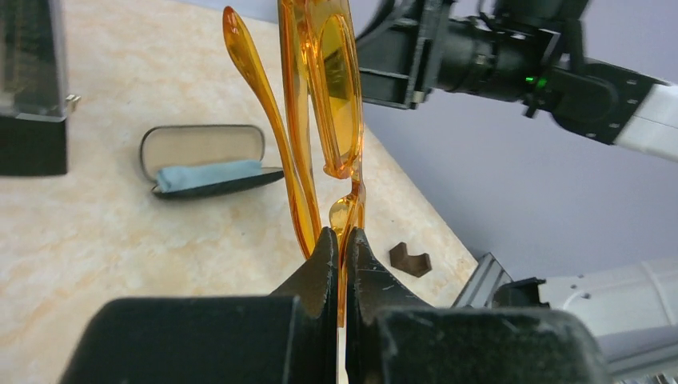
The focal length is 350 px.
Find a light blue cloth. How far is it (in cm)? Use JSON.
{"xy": [177, 178], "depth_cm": 36.9}
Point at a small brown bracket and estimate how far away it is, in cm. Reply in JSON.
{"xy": [412, 264], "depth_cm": 53.4}
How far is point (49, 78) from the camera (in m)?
0.259
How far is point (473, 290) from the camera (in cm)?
62.8
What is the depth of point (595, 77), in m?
0.269
